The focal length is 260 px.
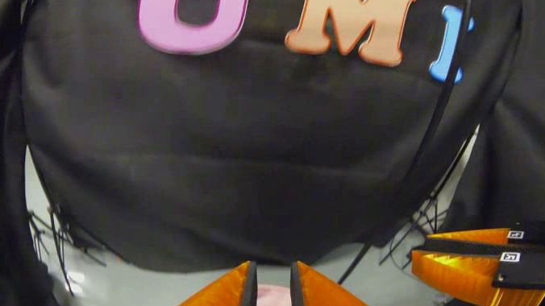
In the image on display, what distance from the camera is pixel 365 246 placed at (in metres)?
0.79

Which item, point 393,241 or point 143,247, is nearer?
point 143,247

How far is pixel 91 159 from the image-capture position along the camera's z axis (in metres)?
0.58

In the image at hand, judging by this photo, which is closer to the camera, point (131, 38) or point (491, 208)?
point (131, 38)

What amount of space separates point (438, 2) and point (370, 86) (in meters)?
0.40

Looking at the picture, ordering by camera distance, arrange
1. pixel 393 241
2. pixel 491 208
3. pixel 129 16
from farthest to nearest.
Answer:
pixel 393 241, pixel 491 208, pixel 129 16

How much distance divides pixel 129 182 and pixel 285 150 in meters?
0.45

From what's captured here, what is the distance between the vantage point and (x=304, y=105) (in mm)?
629

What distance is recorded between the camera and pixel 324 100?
2.069ft

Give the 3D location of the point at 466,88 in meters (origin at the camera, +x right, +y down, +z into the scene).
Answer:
(0.575, -0.226, 0.584)

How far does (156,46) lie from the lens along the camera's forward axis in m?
0.49

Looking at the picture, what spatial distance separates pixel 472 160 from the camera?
0.77 metres

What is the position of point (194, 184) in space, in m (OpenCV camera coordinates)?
(-0.217, 0.100, 0.688)

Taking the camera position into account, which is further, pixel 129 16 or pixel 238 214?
pixel 238 214

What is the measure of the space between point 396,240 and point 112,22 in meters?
1.58

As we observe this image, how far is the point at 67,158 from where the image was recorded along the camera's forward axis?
562 millimetres

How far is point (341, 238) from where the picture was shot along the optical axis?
2.993ft

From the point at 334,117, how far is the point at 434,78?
34.2cm

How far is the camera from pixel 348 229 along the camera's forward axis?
88.7 cm

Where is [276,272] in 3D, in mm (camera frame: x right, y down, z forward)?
(17, 565, 965)

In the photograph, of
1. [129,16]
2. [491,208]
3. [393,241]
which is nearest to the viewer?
[129,16]

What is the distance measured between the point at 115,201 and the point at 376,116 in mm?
822

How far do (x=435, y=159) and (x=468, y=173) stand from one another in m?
0.27
